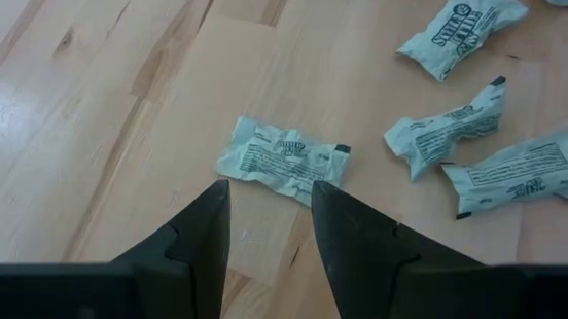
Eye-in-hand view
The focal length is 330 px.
If the rectangular packet seen at (274, 155) got shoved toward the white packet seen at (422, 139), would it move to the right from the camera's view?
Yes.

Could the gripper sweep through the whole right half of the photo and hit the white packet seen at (422, 139)?
Yes.

